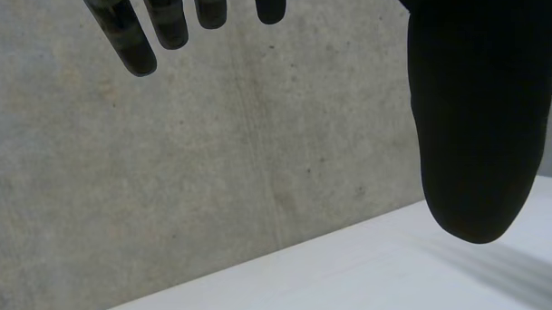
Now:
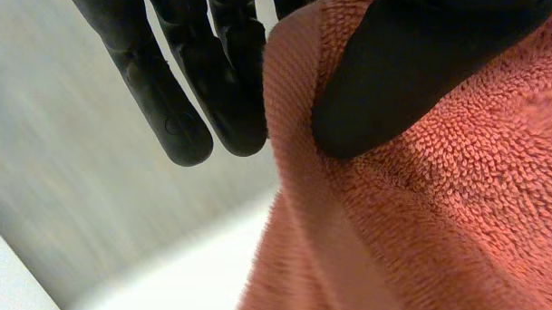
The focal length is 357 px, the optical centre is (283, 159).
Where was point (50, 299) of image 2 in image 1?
out of view
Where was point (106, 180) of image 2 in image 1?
[68, 250]
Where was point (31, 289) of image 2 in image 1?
out of view
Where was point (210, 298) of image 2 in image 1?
out of view
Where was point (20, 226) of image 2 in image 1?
out of view
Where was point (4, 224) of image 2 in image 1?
out of view
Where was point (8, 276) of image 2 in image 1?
out of view
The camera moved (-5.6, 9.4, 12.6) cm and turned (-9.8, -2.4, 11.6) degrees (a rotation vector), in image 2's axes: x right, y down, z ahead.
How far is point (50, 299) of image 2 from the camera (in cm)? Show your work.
Same point in image 1: out of view, so can't triangulate
Depth ≈ 56.1 cm
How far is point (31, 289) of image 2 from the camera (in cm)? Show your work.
Same point in image 1: out of view, so can't triangulate
Depth ≈ 53.4 cm
